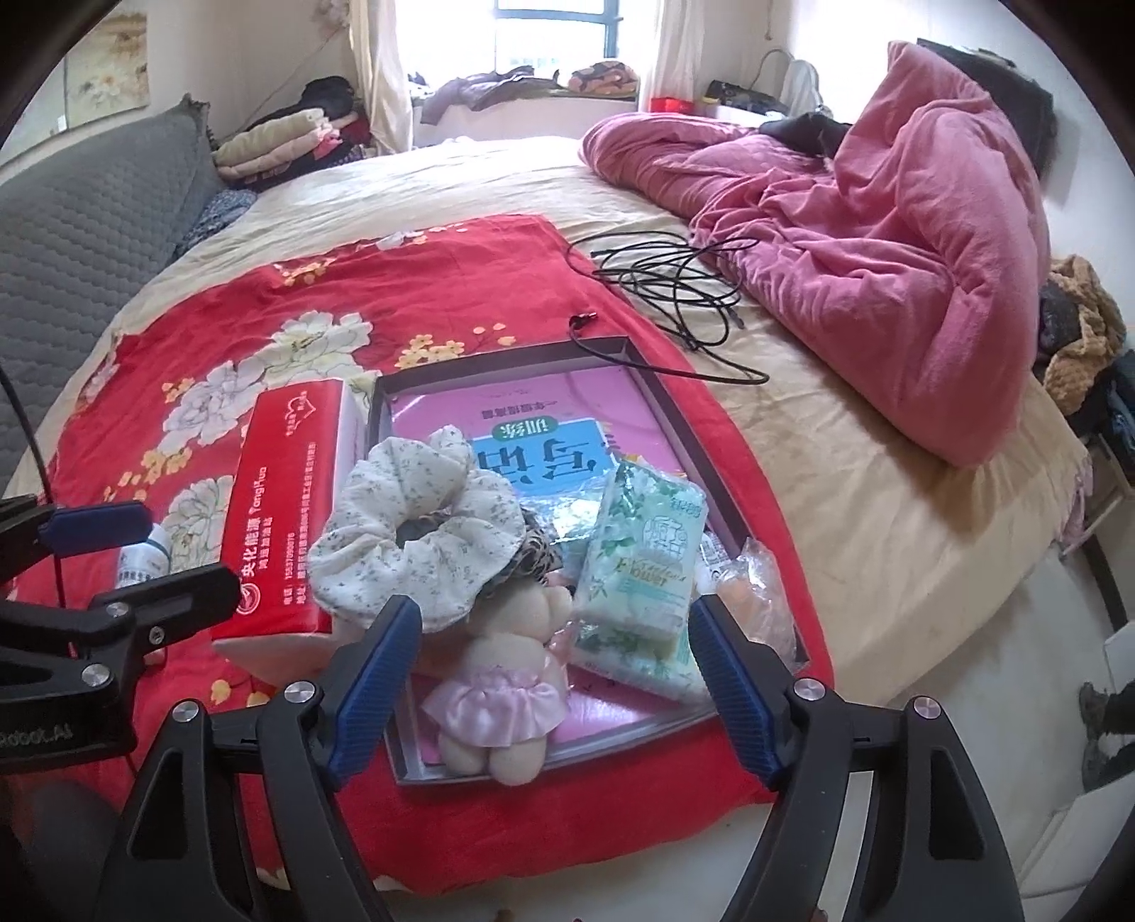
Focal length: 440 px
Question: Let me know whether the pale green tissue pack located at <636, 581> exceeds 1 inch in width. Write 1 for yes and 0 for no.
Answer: 1

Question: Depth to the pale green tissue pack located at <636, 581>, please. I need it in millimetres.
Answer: Its depth is about 192 millimetres.

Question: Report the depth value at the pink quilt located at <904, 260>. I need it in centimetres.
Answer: It's roughly 29.2 centimetres from the lens.

